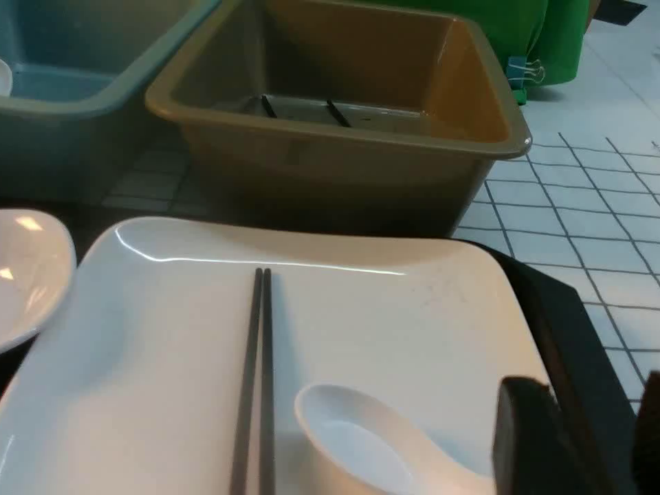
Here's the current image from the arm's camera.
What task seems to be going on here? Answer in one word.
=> Sorting
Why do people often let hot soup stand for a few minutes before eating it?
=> They let it cool so that it doesn't burn their mouth.
Which one is farther, camera-wise: the plate at x=361, y=310 or the chopsticks at x=267, y=376?
=> the plate
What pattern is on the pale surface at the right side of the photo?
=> A grid of dark lines
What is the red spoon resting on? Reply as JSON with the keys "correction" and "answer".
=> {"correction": "The spoon is white, not red.", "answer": "a white plate or tray"}
What is the depth value of the spoon at x=361, y=441 (m)?
=> approx. 0.284 metres
